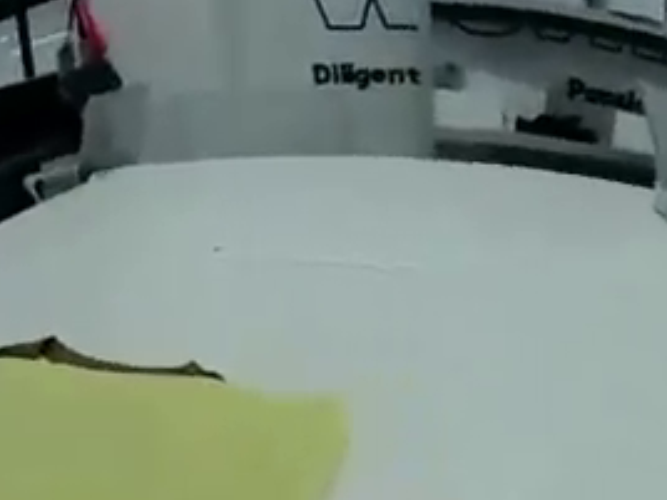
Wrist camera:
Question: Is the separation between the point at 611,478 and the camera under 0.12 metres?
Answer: no

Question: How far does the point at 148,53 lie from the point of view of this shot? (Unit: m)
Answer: 2.45 metres

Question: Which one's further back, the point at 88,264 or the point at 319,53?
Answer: the point at 319,53

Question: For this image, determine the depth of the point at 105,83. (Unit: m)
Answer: 2.43 metres

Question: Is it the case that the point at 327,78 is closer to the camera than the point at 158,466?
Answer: no

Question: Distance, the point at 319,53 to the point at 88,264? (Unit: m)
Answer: 2.34 metres

